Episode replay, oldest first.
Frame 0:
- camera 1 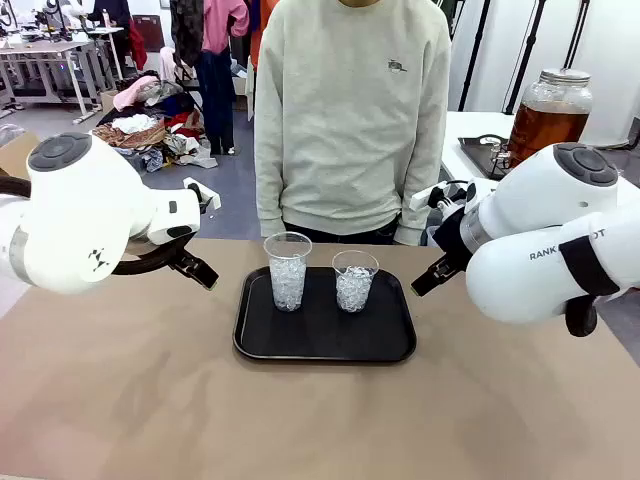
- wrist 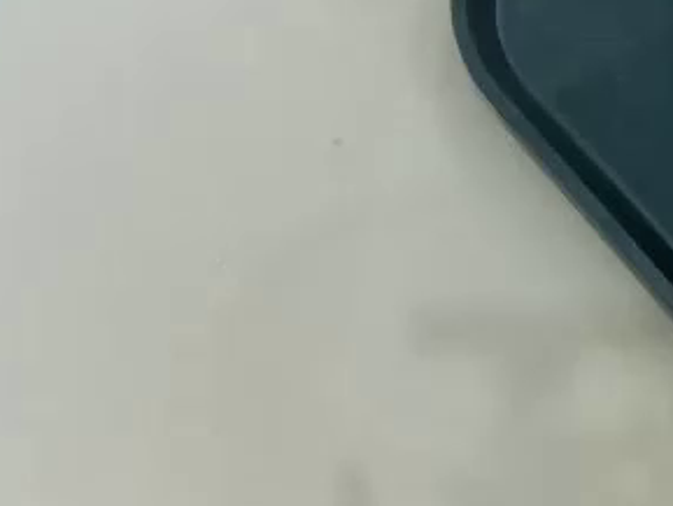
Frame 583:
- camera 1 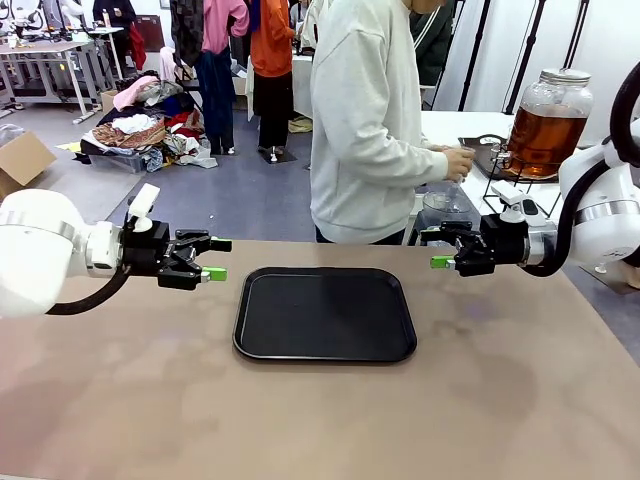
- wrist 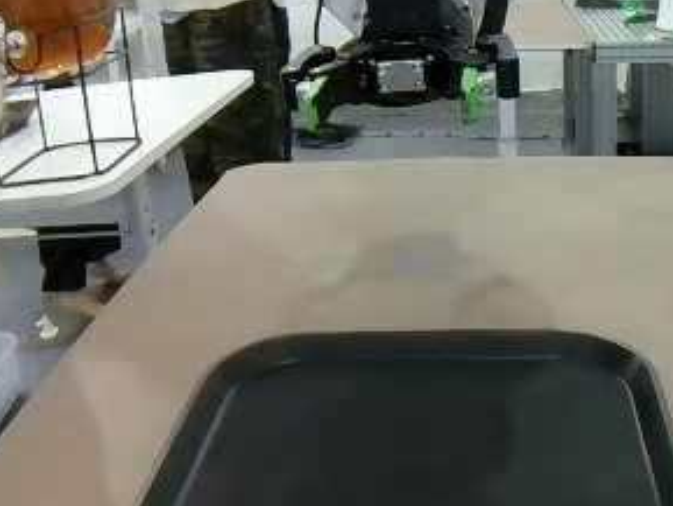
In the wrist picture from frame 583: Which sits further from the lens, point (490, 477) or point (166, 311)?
Point (166, 311).
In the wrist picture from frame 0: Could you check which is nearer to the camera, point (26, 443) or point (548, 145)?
Point (548, 145).
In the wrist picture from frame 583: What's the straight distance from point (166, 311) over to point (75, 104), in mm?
747 mm.
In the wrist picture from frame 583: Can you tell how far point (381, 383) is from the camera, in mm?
495 mm.
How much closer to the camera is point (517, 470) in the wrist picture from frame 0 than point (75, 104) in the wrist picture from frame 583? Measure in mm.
1003 mm.
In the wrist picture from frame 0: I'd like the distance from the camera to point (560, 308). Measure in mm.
257 mm.
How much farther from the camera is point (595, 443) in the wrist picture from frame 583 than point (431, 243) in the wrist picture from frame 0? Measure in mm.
147 mm.
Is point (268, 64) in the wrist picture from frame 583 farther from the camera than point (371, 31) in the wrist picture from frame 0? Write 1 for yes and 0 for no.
1
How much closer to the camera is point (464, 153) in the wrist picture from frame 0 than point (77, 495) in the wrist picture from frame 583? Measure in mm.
156 mm.
